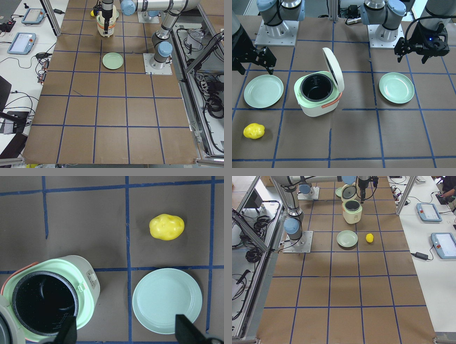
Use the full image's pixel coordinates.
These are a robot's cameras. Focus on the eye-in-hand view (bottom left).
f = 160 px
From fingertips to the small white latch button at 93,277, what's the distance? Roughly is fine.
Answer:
11 in
